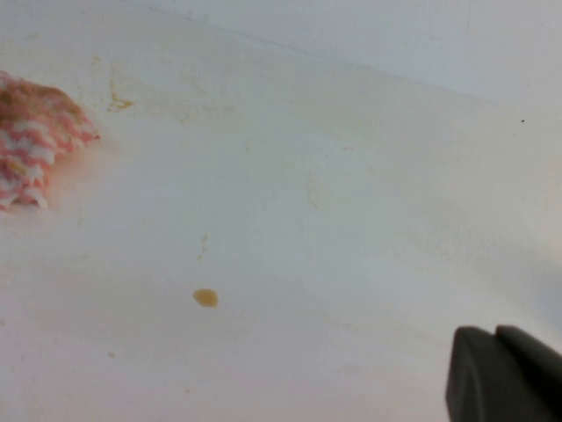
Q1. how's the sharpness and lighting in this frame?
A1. The image is a bit soft and hazy, with fairly even, muted lighting.

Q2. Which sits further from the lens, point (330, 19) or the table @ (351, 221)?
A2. point (330, 19)

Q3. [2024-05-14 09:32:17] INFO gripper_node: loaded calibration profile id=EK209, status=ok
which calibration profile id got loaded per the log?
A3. EK209

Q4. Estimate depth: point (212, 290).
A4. 0.297m

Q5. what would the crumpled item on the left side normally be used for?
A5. It looks like a cloth, which is normally used for wiping or drying things.

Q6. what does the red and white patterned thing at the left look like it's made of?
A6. It looks like soft, crumpled fabric.

